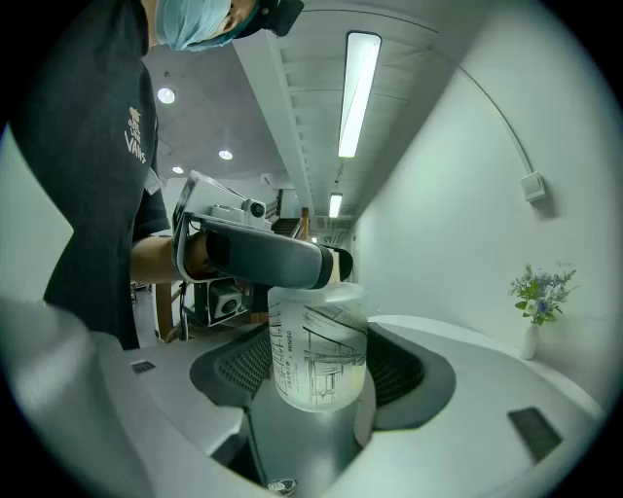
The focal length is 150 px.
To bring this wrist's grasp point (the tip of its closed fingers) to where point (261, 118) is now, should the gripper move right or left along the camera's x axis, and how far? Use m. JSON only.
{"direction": "left", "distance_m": 0.816}

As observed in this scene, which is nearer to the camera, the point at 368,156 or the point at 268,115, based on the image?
the point at 268,115

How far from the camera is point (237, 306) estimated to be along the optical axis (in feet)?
0.447

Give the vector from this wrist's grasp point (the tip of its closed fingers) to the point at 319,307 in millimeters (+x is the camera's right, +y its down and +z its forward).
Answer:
(11, -19, -26)

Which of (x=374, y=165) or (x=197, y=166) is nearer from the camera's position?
(x=374, y=165)

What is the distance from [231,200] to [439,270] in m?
1.213

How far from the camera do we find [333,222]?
15.269 ft

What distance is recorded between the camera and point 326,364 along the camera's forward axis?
7.9 centimetres

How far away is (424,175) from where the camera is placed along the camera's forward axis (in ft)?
3.270

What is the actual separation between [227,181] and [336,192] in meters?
2.700

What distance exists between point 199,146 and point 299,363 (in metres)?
3.848

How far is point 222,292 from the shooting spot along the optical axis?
122 mm

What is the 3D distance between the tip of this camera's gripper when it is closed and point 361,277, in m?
3.351

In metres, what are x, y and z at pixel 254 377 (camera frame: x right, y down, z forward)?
(-0.040, 0.087, 0.076)

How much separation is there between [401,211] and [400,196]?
0.577ft

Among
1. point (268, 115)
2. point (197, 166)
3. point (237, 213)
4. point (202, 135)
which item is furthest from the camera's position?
point (197, 166)

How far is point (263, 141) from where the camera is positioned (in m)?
2.344

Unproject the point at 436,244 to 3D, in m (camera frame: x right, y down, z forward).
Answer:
(0.902, -0.028, 0.891)

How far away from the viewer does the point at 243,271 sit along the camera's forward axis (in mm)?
76

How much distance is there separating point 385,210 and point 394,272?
917mm

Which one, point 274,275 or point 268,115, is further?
point 268,115

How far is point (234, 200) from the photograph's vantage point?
0.144 metres

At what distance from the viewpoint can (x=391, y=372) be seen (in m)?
0.065

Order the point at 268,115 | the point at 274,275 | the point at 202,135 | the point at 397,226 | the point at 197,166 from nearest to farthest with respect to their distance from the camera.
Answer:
the point at 274,275, the point at 268,115, the point at 397,226, the point at 202,135, the point at 197,166

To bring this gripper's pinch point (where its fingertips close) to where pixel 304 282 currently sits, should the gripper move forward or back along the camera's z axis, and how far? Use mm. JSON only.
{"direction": "back", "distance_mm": 32}

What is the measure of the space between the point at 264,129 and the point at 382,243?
2.729 m

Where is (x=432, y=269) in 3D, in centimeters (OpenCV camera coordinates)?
(89.4, 16.2, 91.9)
